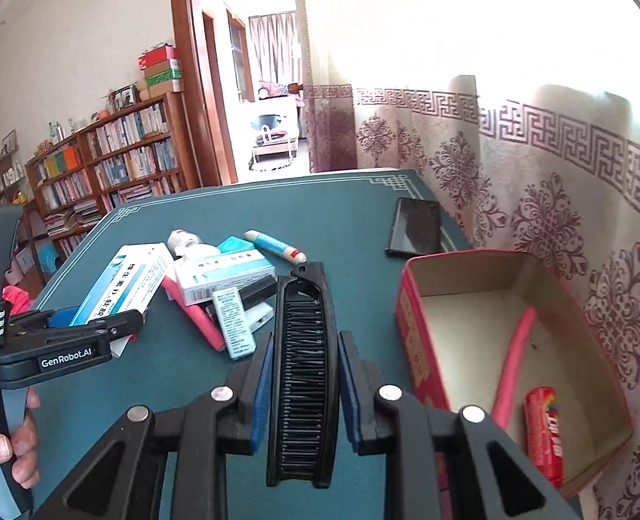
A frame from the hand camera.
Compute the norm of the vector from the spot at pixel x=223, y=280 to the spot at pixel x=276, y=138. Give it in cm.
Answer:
It comes to 362.4 cm.
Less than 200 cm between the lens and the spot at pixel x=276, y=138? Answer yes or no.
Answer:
no
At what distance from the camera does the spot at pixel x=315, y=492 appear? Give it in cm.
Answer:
It's roughly 15.5 cm from the lens.
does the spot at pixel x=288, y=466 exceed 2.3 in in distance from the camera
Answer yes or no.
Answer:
yes
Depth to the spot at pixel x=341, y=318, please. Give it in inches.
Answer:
11.6 in or so.
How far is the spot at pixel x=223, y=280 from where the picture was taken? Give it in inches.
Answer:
It's roughly 11.7 in from the lens.
